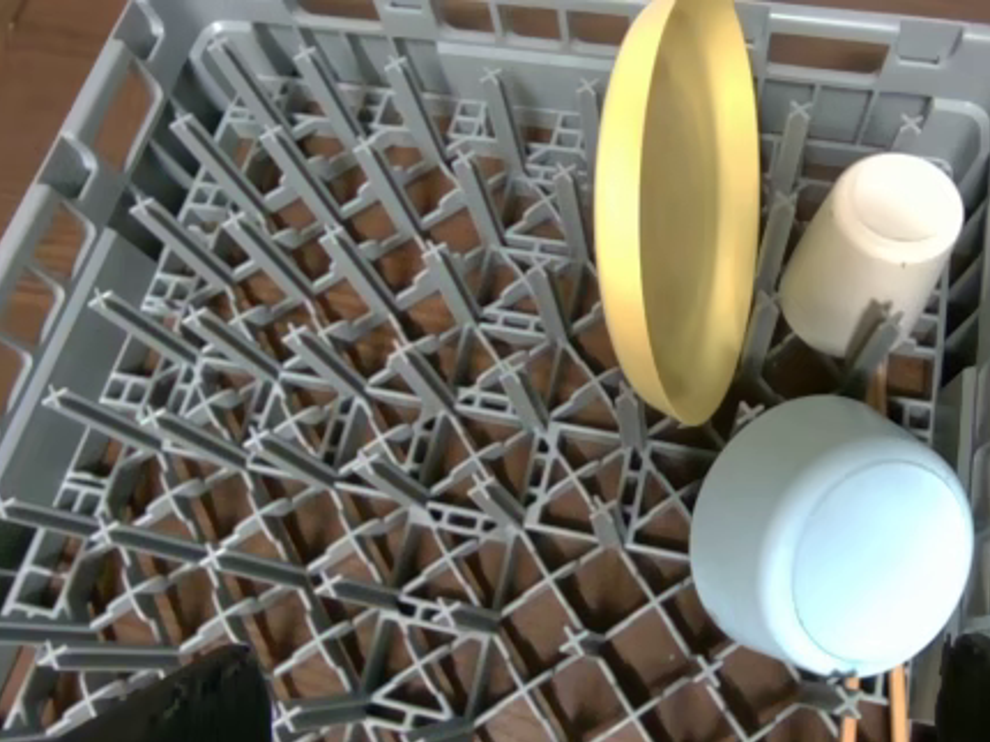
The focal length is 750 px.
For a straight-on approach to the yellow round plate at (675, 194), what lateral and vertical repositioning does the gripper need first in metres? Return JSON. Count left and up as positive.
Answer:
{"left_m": -0.038, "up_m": 0.012}
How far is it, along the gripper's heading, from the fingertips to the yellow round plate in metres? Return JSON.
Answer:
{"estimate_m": 0.281}
